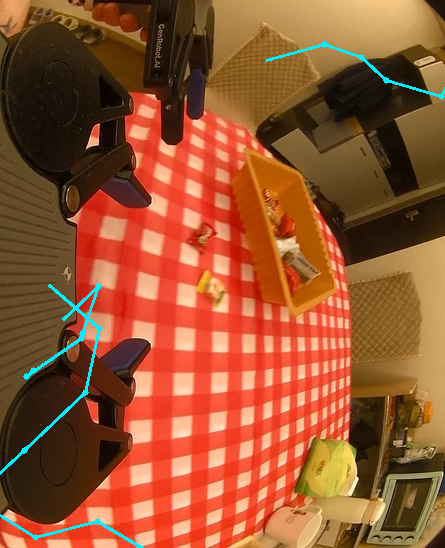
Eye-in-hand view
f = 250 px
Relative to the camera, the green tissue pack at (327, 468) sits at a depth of 14.0 inches.
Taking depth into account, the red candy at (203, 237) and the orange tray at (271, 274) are 4.8 inches apart.
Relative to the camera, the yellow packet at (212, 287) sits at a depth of 13.3 inches.
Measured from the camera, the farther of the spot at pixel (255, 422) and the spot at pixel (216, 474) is the spot at pixel (255, 422).
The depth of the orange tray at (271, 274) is 15.1 inches.
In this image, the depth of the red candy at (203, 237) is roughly 13.5 inches.
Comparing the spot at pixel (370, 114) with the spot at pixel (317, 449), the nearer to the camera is the spot at pixel (317, 449).
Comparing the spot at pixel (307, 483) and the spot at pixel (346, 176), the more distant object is the spot at pixel (346, 176).
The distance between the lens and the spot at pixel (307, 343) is 19.1 inches.
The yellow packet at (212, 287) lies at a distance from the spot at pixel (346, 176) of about 105.9 inches.
